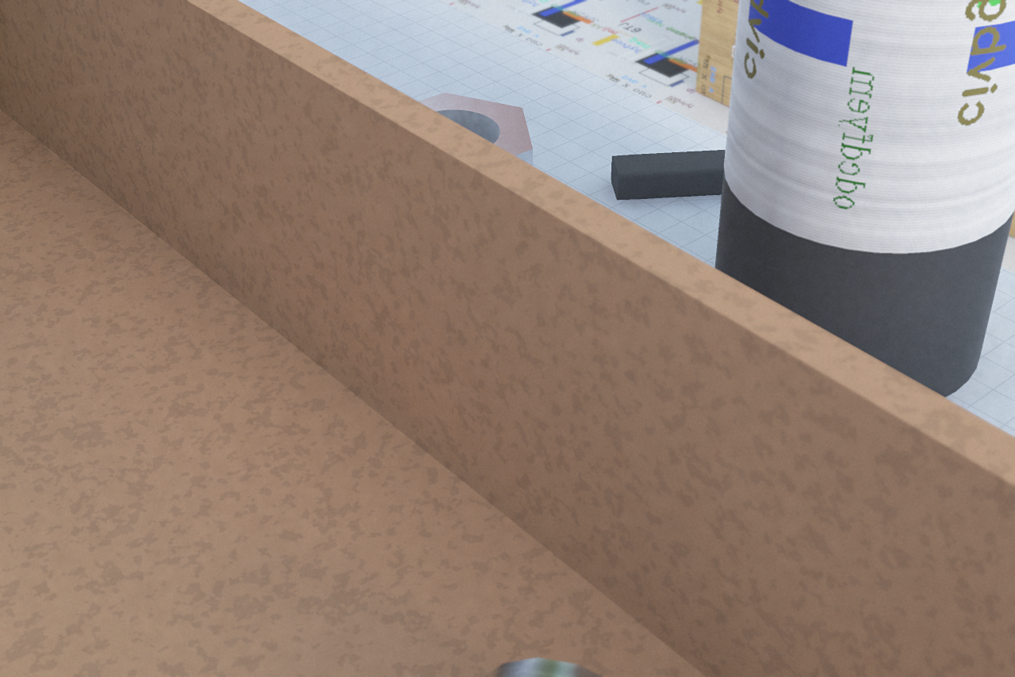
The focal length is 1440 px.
estimated depth of the plug at (668,174): 14.5 inches
depth separation the spot at (119,399) to the spot at (511,21): 77.3 inches
the spot at (859,452)/the spot at (693,36) closer to camera: the spot at (859,452)
